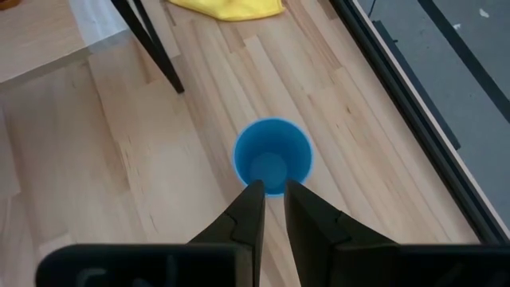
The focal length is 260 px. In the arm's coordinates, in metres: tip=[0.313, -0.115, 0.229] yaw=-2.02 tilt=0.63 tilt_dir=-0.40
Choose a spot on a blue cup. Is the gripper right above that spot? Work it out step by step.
Blue cup: pixel (273, 154)
Spot straight below the gripper: (266, 207)
Gap right in the picture ~ 0.010 m
Gap up in the picture ~ 0.071 m
Picture right, in the arm's axes = (cos(yaw), sin(yaw)) = (cos(-2.02), sin(-2.02)) = (-0.434, -0.901)
Picture up, in the arm's axes = (-sin(yaw), cos(yaw)) = (0.901, -0.434)
Move = gap right * picture right + gap up * picture up = 0.010 * (-0.434, -0.901) + 0.071 * (0.901, -0.434) = (0.060, -0.040) m
New position = tip + move = (0.313, -0.115) + (0.060, -0.040) = (0.373, -0.155) m
Distance to move = sqrt(0.060**2 + (-0.040)**2) = 0.072 m
Lined up (within 0.02 m)? 0.072 >= 0.02, so no
